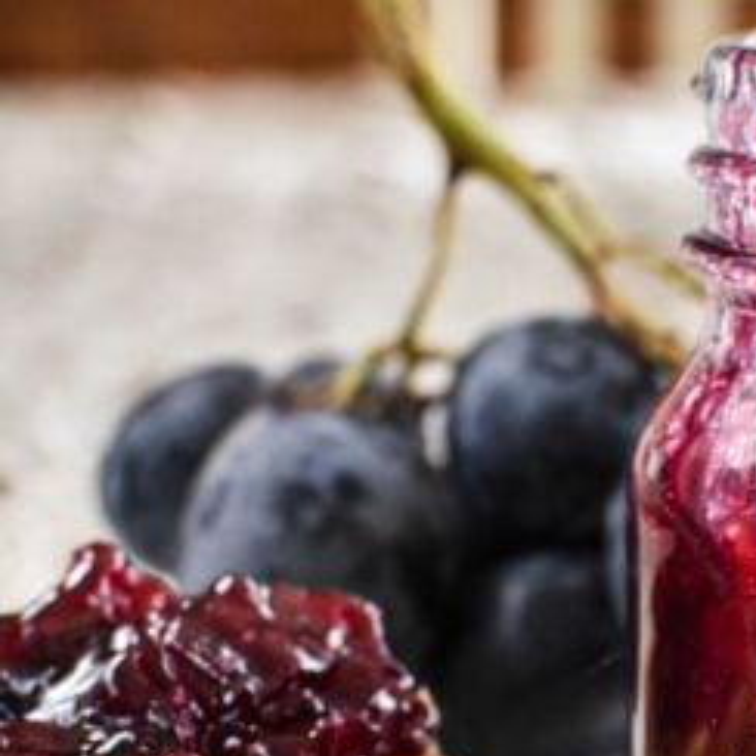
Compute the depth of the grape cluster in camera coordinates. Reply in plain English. 36.8 centimeters from the camera.
